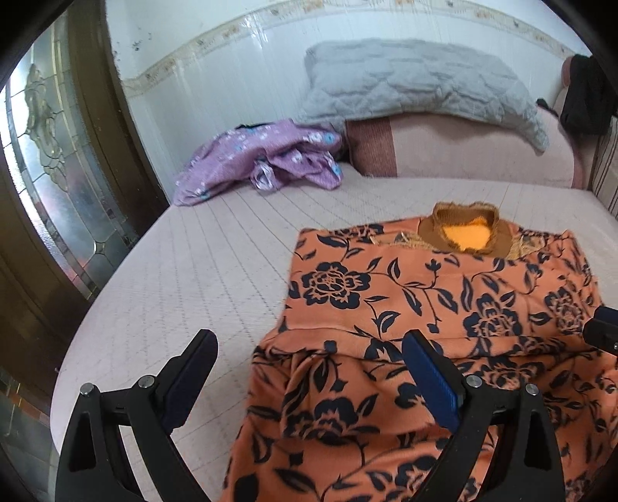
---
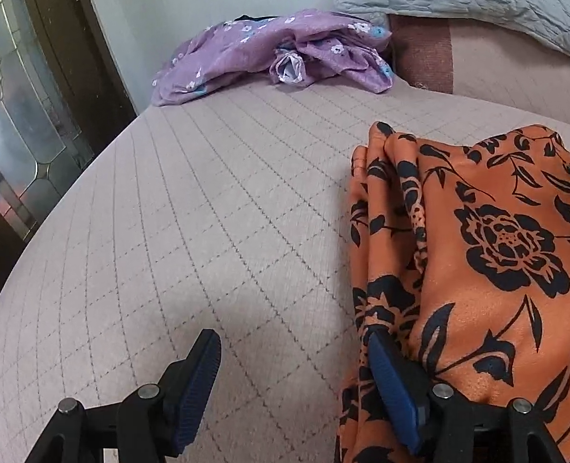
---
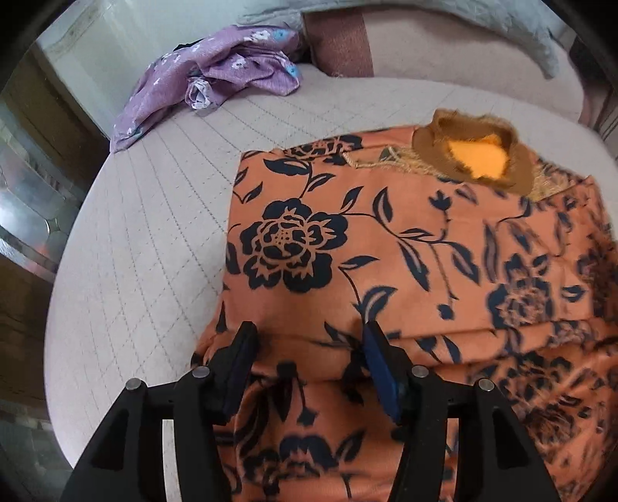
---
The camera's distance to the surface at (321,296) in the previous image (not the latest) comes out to 0.178 metres.
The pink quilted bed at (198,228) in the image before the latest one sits 0.245 metres from the camera.
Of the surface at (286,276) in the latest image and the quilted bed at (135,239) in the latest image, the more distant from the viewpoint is the quilted bed at (135,239) in the latest image.
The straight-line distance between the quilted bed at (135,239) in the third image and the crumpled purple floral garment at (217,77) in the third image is 0.255 metres.
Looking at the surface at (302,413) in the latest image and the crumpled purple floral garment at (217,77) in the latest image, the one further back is the crumpled purple floral garment at (217,77) in the latest image.
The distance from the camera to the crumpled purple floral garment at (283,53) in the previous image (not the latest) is 0.397 metres.
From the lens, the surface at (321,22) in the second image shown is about 0.352 metres away.
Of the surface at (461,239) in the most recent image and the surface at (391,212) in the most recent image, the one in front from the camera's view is the surface at (461,239) in the most recent image.
